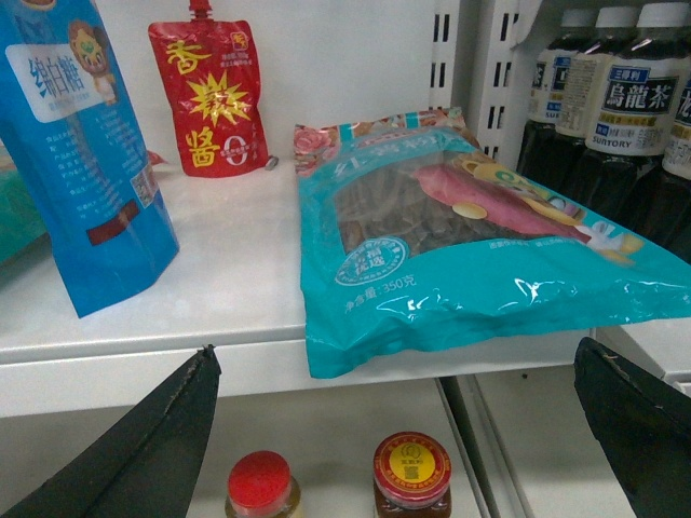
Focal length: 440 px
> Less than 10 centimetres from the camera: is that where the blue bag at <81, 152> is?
no
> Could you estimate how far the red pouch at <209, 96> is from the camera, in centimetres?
I'd estimate 43.7 centimetres.
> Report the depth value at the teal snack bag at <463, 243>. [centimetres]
It's 23.5 centimetres away.
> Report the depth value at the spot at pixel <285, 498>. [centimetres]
Approximately 32.8 centimetres.
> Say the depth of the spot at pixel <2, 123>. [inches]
Roughly 7.7 inches.
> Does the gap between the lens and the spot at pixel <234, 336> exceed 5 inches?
yes
